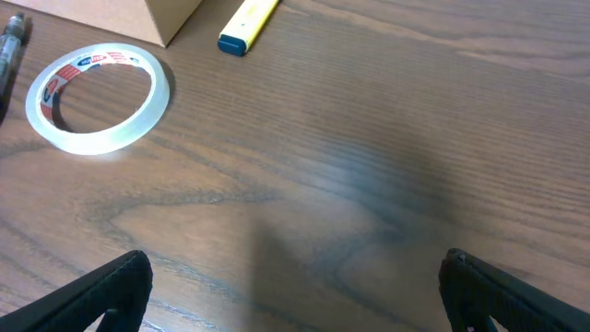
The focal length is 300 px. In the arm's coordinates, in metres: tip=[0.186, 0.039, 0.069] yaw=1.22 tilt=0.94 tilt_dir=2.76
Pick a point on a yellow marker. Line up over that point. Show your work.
Yellow marker: at (241, 31)
Going straight down, the gripper lands at: (285, 298)
Gap right in the picture ≈ -0.042 m
Gap up in the picture ≈ 0.200 m
Picture right, in the arm's axes = (cos(yaw), sin(yaw)) = (cos(1.22), sin(1.22)) = (0.344, 0.939)
Picture up, in the arm's axes = (-sin(yaw), cos(yaw)) = (-0.939, 0.344)
Move = gap right * picture right + gap up * picture up = -0.042 * (0.344, 0.939) + 0.200 * (-0.939, 0.344) = (-0.202, 0.029) m
Target = tip + move = (0.186, 0.039) + (-0.202, 0.029) = (-0.016, 0.068) m
Length of the move = sqrt((-0.202)^2 + 0.029^2) = 0.204 m
Lined up already (within 0.02 m)? 0.204 >= 0.02, so no
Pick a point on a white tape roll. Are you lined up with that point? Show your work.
White tape roll: at (105, 141)
Going straight down, the gripper lands at: (285, 298)
Gap right in the picture ≈ -0.124 m
Gap up in the picture ≈ 0.094 m
Picture right, in the arm's axes = (cos(yaw), sin(yaw)) = (cos(1.22), sin(1.22)) = (0.344, 0.939)
Picture up, in the arm's axes = (-sin(yaw), cos(yaw)) = (-0.939, 0.344)
Move = gap right * picture right + gap up * picture up = -0.124 * (0.344, 0.939) + 0.094 * (-0.939, 0.344) = (-0.131, -0.084) m
Target = tip + move = (0.186, 0.039) + (-0.131, -0.084) = (0.055, -0.045) m
Length of the move = sqrt((-0.131)^2 + (-0.084)^2) = 0.156 m
Lined up (within 0.02 m)? 0.156 >= 0.02, so no
